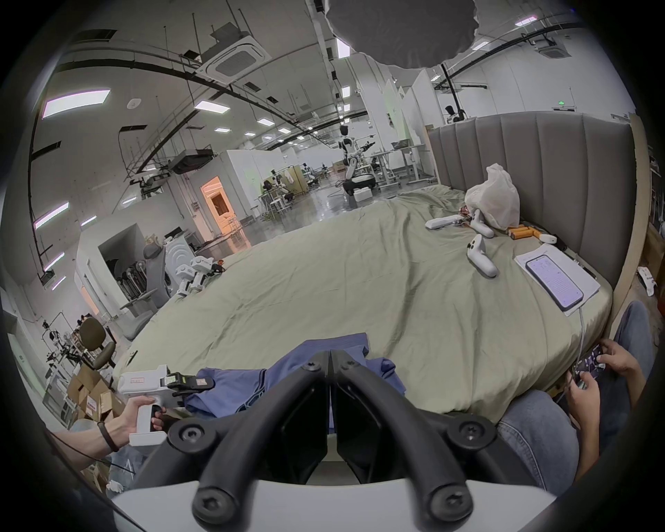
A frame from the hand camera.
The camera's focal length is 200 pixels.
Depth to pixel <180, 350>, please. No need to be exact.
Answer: ~0.5 meters.
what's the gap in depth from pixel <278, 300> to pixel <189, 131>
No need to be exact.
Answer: ~4.3 meters.
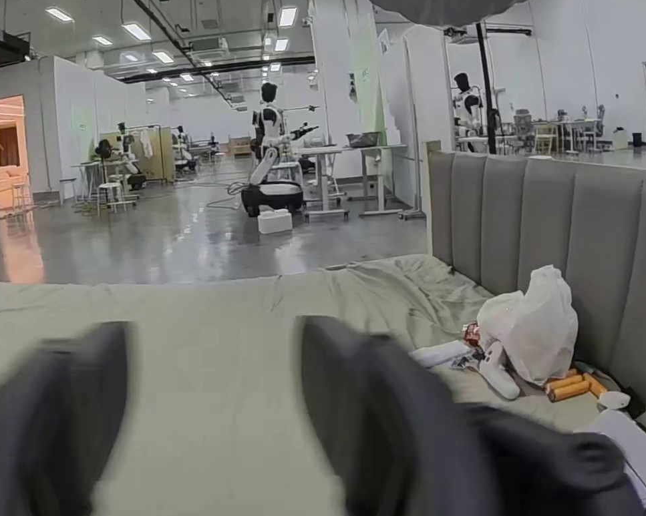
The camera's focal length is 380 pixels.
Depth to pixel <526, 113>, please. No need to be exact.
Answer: ~8.4 meters.
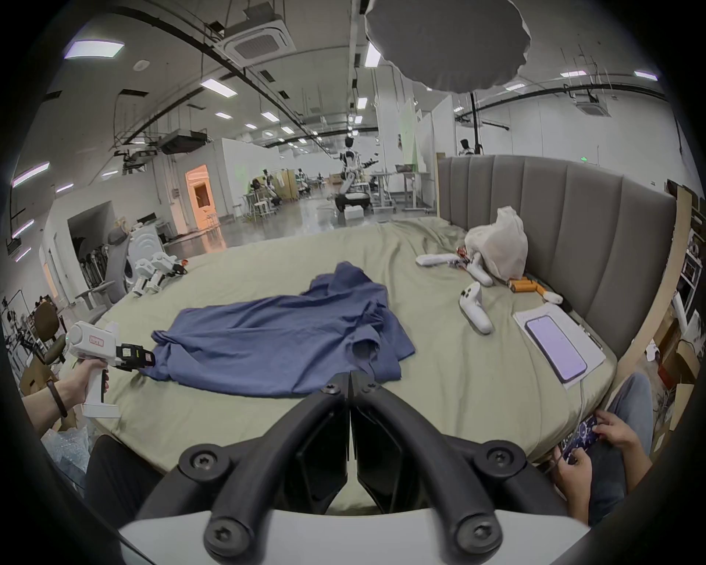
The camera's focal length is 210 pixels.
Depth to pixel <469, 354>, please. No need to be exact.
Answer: ~0.3 meters.
